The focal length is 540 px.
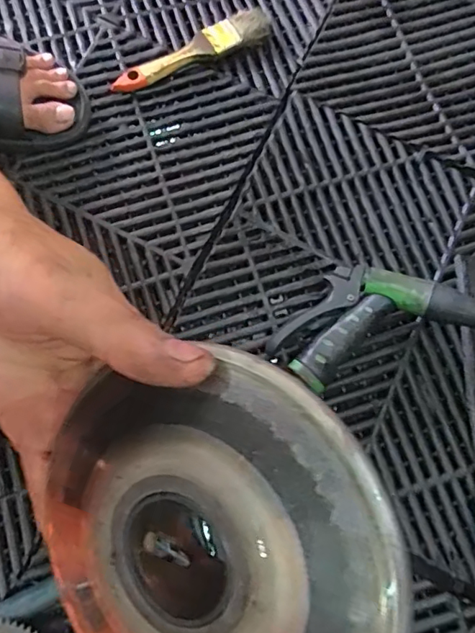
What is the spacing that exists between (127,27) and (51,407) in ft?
1.582

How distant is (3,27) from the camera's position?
52.5 centimetres

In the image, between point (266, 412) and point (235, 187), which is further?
point (235, 187)

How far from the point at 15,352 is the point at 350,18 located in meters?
0.547

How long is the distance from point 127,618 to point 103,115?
471mm

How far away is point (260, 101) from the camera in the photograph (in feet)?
1.799

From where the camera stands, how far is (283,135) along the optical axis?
54.3 cm

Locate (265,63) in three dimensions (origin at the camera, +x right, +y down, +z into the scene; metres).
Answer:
(0.025, -0.268, 0.559)

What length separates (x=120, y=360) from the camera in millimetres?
162

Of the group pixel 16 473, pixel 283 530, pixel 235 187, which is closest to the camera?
pixel 283 530

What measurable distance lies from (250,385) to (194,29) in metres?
0.507

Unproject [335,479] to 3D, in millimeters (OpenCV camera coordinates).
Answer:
(25, 43, 154)

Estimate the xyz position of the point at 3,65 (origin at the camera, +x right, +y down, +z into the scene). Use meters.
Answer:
(-0.222, -0.237, 0.468)

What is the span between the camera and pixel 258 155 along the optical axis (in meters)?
0.535

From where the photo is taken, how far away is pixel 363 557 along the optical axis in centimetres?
15.2

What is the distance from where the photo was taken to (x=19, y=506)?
443 millimetres

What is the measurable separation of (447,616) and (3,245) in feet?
1.524

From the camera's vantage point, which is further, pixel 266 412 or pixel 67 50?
pixel 67 50

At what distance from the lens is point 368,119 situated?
1.833 ft

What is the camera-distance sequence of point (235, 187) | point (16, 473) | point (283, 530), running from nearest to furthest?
1. point (283, 530)
2. point (16, 473)
3. point (235, 187)

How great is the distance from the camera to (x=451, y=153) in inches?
21.97

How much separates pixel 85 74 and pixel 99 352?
0.460m

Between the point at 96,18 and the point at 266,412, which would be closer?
the point at 266,412
